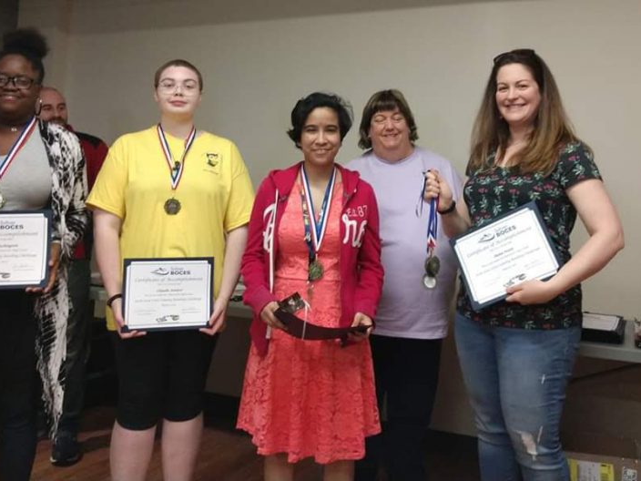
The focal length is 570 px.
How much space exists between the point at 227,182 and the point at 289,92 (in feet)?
5.28

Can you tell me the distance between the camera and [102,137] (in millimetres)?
3913

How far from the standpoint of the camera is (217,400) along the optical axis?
3.46 metres

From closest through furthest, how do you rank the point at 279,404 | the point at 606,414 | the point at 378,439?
the point at 279,404 → the point at 378,439 → the point at 606,414

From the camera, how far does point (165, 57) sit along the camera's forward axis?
3713 mm

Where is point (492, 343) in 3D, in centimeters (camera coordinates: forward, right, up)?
(154, 47, -28)

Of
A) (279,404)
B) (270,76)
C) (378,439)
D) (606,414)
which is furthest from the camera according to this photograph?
(270,76)

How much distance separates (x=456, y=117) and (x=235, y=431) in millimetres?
2062

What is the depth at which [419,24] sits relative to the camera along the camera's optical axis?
300 centimetres

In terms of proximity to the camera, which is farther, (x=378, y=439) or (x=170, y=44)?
(x=170, y=44)

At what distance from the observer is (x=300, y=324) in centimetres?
162

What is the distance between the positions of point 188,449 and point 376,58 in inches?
87.0

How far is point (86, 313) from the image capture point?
2936 millimetres

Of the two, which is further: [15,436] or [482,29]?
[482,29]

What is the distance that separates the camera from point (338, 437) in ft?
5.58

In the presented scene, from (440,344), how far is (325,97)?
982mm

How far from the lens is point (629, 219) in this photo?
258 cm

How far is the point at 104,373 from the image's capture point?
3421 millimetres

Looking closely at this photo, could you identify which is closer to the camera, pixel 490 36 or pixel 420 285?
pixel 420 285

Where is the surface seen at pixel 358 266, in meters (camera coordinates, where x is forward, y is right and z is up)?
(1.82, 0.12, -0.08)

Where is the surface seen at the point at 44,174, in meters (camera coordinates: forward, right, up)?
(1.78, -0.84, 0.20)

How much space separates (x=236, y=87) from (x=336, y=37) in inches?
27.4

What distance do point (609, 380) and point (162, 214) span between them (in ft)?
7.13
